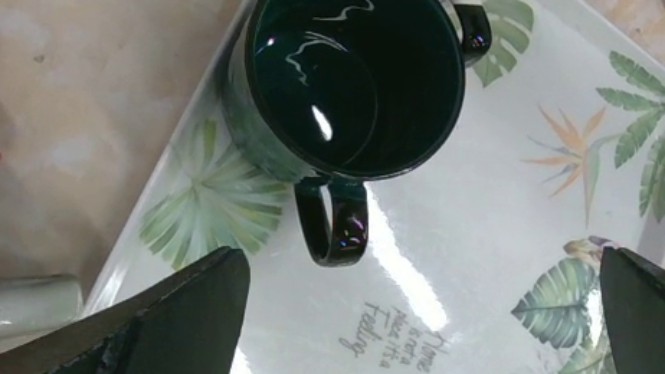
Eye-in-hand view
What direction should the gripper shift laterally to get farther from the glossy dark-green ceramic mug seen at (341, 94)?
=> Right.
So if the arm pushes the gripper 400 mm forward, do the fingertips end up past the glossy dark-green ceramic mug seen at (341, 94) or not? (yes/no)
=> Yes.
